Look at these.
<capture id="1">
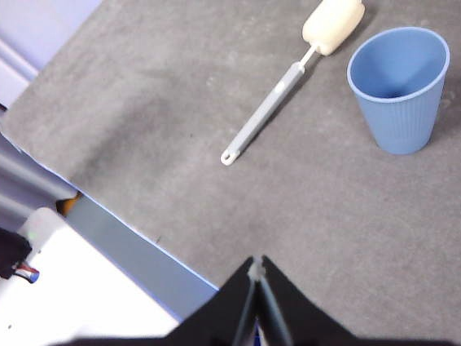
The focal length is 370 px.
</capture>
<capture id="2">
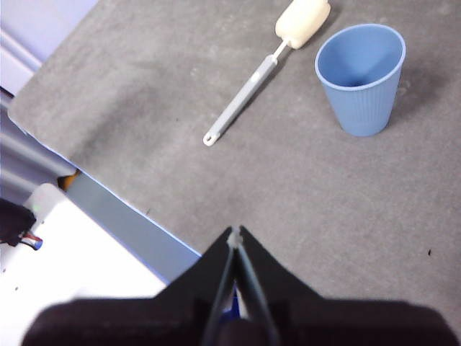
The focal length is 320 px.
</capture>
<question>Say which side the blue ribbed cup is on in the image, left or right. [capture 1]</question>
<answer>right</answer>
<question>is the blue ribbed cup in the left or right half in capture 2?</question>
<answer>right</answer>
